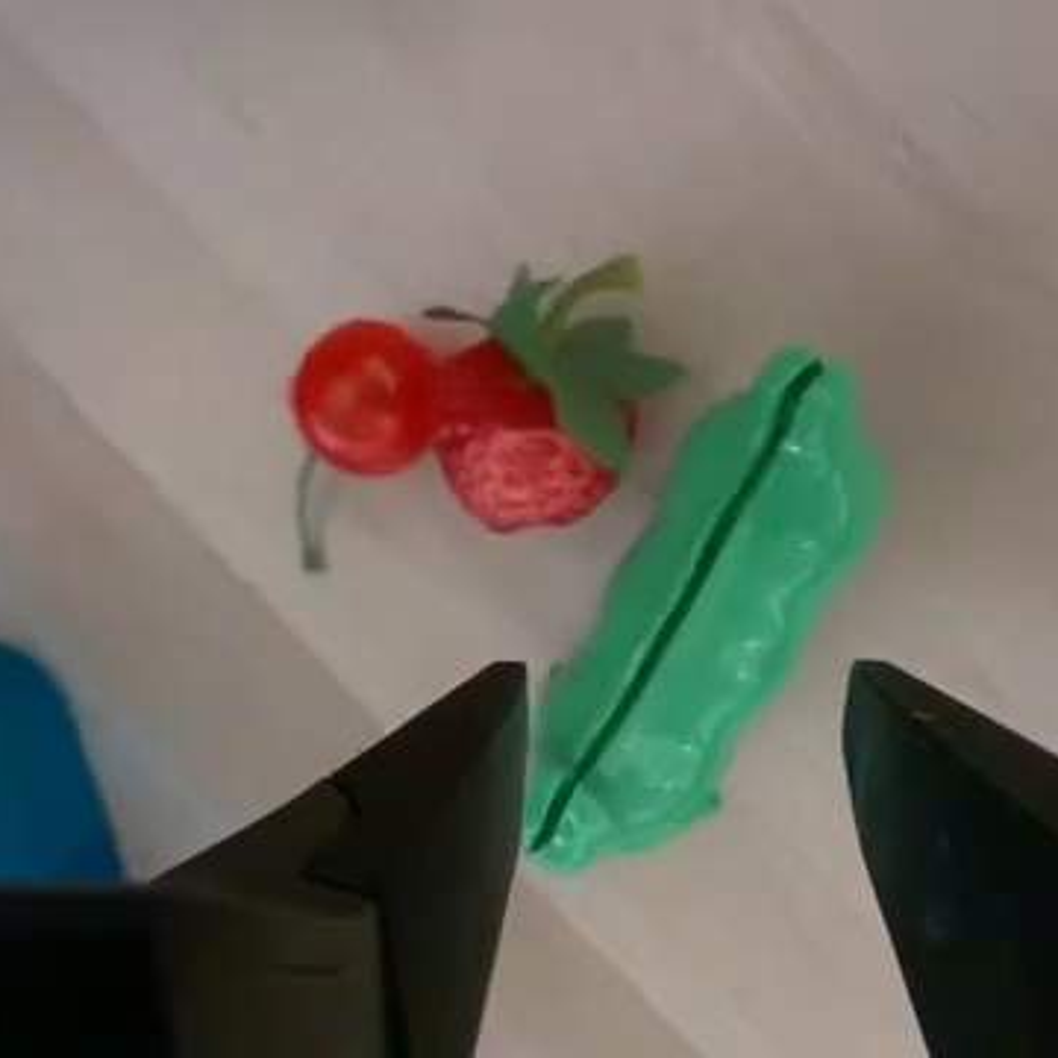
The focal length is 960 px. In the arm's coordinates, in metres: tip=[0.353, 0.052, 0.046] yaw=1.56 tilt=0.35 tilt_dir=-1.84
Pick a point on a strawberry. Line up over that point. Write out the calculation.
Strawberry: at (542, 392)
Spot straight below the gripper: (728, 649)
Gap right in the image ≈ -0.028 m
Gap up in the image ≈ 0.033 m
Image right, in the arm's axes = (cos(yaw), sin(yaw)) = (cos(1.56), sin(1.56)) = (0.011, 1.000)
Image up, in the arm's axes = (-sin(yaw), cos(yaw)) = (-1.000, 0.011)
Move = gap right × image right + gap up × image up = -0.028 × (0.011, 1.000) + 0.033 × (-1.000, 0.011) = (-0.033, -0.028) m
Target = tip + move = (0.353, 0.052) + (-0.033, -0.028) = (0.320, 0.024) m
Length of the move = √((-0.033)² + (-0.028)²) = 0.043 m
Already lined up (within 0.02 m)? 0.043 ≥ 0.02, so no
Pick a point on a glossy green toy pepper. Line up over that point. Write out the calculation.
Glossy green toy pepper: at (756, 539)
Spot straight below the gripper: (728, 649)
Gap right in the image ≈ 0.003 m
Gap up in the image ≈ 0.016 m
Image right, in the arm's axes = (cos(yaw), sin(yaw)) = (cos(1.56), sin(1.56)) = (0.011, 1.000)
Image up, in the arm's axes = (-sin(yaw), cos(yaw)) = (-1.000, 0.011)
Move = gap right × image right + gap up × image up = 0.003 × (0.011, 1.000) + 0.016 × (-1.000, 0.011) = (-0.016, 0.003) m
Target = tip + move = (0.353, 0.052) + (-0.016, 0.003) = (0.337, 0.055) m
Length of the move = √((-0.016)² + 0.003²) = 0.016 m
Already lined up (within 0.02 m)? 0.016 < 0.02, so yes
